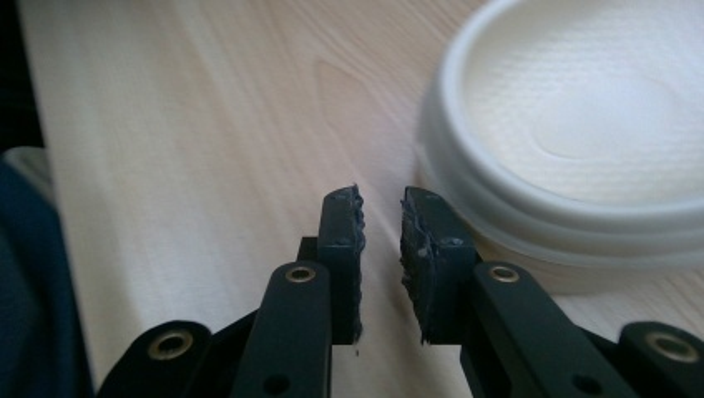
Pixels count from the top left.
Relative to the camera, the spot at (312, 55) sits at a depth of 6.6 inches.
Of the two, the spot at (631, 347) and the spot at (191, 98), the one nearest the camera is the spot at (631, 347).
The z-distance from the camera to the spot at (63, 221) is 6.0 inches.
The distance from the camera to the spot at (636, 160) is 5.0 inches.
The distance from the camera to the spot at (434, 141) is 4.7 inches.
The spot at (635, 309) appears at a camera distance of 4.2 inches.
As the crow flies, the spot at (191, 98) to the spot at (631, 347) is 7.0 inches.
